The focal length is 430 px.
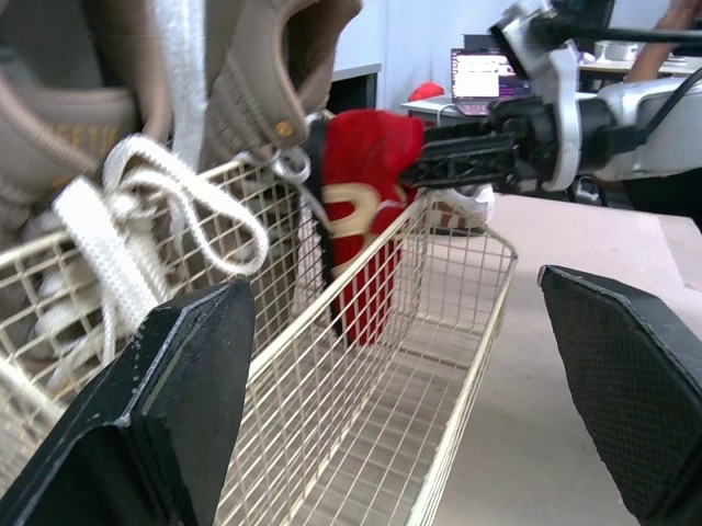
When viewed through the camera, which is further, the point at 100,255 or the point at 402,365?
the point at 402,365

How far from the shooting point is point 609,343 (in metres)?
0.075

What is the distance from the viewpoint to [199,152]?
0.803ft

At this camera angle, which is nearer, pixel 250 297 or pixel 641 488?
pixel 641 488

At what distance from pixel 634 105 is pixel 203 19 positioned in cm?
25.2

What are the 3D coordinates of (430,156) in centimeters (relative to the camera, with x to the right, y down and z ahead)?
(4.5, -6.0, 25.2)

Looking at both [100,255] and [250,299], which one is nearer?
[250,299]

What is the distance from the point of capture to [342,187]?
25.7 centimetres

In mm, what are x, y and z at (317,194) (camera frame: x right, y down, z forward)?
(-22, -39, 261)

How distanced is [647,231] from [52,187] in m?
0.666

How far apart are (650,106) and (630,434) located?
252 millimetres

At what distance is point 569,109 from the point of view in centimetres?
24.9

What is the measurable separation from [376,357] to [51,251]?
254mm

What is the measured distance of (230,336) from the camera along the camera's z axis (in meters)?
0.082

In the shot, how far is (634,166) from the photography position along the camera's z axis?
263mm

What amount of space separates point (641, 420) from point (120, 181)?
158 millimetres

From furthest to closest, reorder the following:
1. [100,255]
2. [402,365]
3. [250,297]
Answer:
[402,365] → [100,255] → [250,297]

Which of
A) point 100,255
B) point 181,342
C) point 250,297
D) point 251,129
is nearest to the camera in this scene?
point 181,342

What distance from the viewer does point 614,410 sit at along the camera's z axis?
0.073 meters

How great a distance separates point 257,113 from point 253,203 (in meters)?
0.049

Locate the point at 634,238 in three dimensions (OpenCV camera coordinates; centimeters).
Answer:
(37.0, -2.7, 56.4)

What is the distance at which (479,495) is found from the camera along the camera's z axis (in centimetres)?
25.2

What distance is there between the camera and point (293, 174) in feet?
0.794
